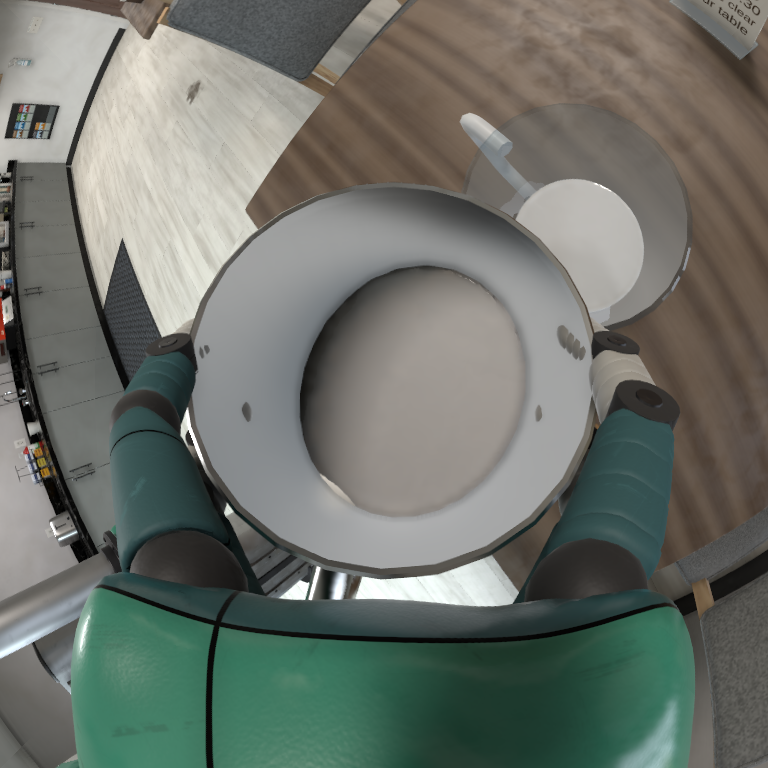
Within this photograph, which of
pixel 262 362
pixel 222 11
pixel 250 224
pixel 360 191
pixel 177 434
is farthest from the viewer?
pixel 250 224

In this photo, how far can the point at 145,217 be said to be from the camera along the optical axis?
6.729 feet

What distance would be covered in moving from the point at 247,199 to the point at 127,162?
187.3cm

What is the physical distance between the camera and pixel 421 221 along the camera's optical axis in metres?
0.139

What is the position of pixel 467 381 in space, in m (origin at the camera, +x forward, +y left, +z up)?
(0.170, -0.039, 0.001)

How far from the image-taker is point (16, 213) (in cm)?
224.0

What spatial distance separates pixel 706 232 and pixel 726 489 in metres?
0.268

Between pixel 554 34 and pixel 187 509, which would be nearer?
pixel 187 509

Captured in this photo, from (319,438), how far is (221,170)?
193.8cm

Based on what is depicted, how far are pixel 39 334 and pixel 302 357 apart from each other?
3419mm

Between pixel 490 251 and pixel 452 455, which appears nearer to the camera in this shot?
pixel 490 251

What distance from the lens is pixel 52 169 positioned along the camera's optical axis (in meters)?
2.818

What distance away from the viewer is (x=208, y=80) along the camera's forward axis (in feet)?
4.926

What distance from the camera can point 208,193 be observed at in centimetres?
164.5

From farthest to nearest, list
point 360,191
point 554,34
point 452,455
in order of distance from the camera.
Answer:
point 554,34
point 452,455
point 360,191

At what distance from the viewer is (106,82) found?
2.359m

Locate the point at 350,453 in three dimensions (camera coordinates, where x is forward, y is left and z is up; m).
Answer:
(0.213, 0.020, -0.041)

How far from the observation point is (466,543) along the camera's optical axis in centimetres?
9.8

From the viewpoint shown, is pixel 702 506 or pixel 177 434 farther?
pixel 702 506

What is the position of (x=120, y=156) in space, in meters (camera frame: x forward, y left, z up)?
(2.205, 2.308, 1.993)

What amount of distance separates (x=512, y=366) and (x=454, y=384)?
0.097 ft

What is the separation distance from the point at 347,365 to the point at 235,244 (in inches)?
67.15

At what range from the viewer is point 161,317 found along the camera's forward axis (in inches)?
83.31
